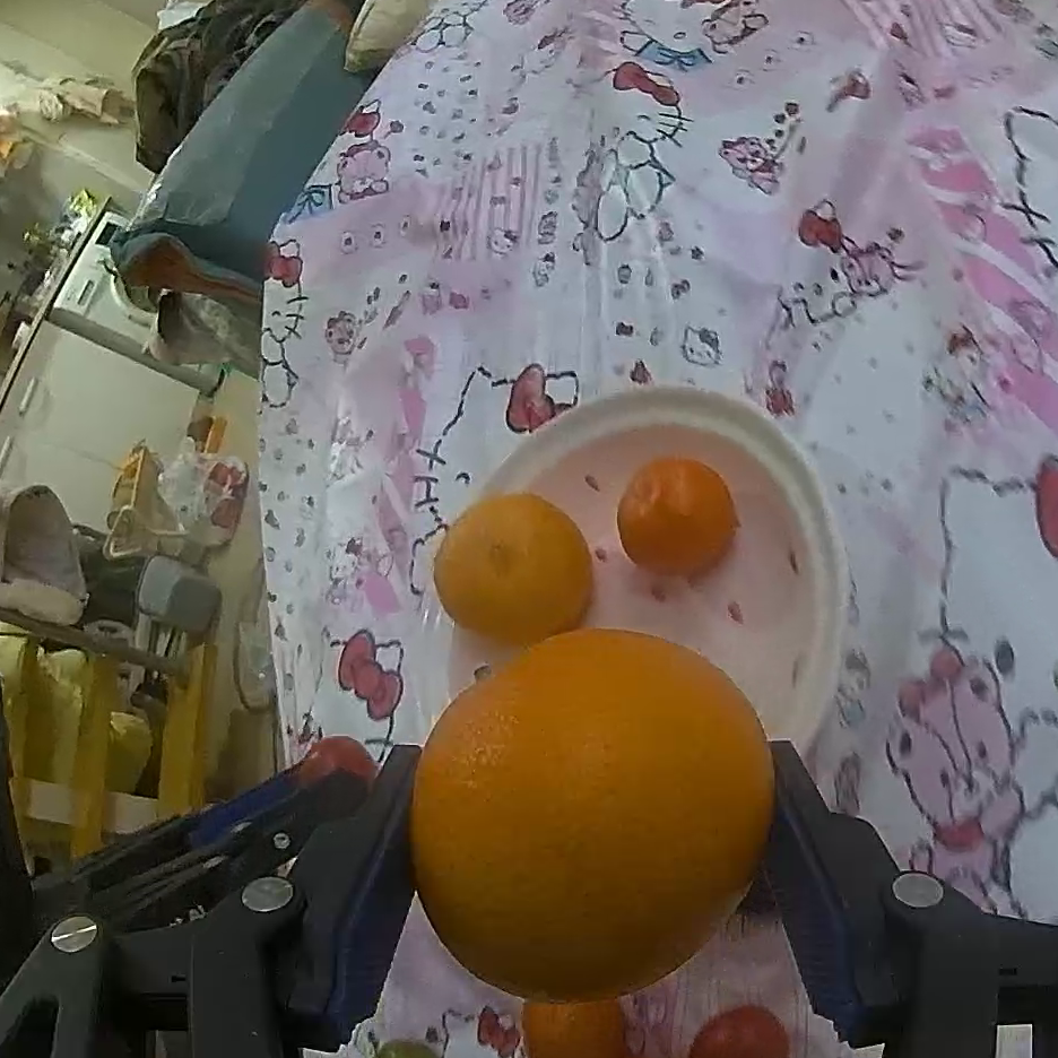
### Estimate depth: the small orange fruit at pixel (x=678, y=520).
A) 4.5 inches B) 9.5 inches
B) 9.5 inches

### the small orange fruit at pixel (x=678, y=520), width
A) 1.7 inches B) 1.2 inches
A) 1.7 inches

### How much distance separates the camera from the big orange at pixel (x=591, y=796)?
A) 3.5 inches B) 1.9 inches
A) 3.5 inches

